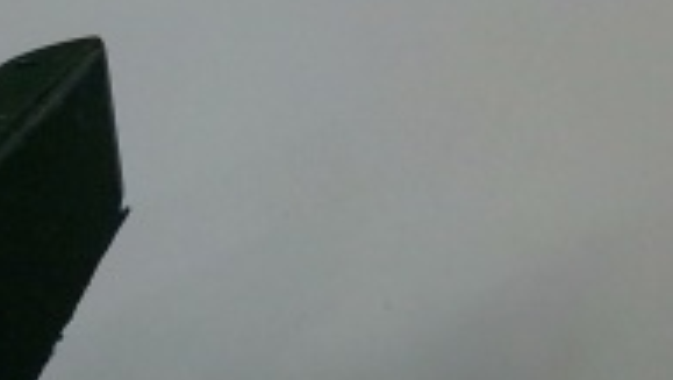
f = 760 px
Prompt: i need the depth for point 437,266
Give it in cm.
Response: 19.4 centimetres

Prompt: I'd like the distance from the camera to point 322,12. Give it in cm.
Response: 26.6 centimetres

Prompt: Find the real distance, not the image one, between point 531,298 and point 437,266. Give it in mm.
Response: 24 millimetres

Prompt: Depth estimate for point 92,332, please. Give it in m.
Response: 0.181 metres

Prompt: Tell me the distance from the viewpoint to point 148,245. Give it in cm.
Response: 19.8 centimetres

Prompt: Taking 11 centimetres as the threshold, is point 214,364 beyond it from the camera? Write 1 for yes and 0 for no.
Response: 1

